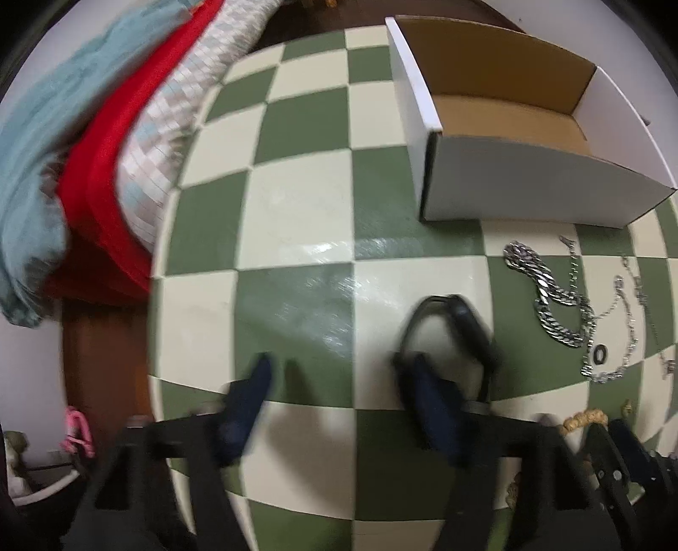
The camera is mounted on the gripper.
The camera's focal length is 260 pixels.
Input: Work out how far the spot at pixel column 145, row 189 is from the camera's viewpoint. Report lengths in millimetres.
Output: Maybe 207 millimetres.
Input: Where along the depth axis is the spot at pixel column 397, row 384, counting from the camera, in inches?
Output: 5.0 inches, roughly.
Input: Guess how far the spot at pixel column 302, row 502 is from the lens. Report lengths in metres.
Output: I'd estimate 0.122 metres.
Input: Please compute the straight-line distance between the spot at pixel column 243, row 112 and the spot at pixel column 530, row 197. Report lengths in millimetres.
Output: My estimate is 241 millimetres.
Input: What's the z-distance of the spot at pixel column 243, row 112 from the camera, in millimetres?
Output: It's roughly 193 millimetres from the lens.
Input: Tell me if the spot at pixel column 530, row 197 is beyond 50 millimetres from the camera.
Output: yes
